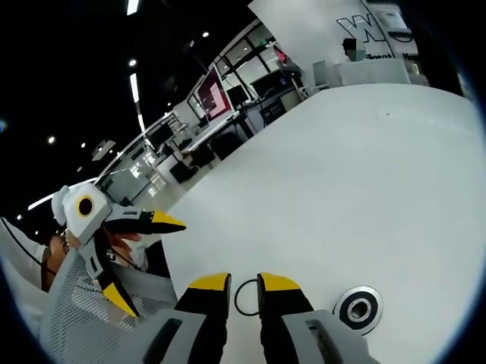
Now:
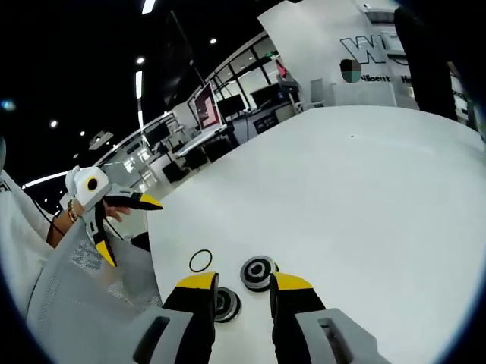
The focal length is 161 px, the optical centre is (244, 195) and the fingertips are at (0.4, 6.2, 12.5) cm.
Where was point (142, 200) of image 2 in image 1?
[155, 221]
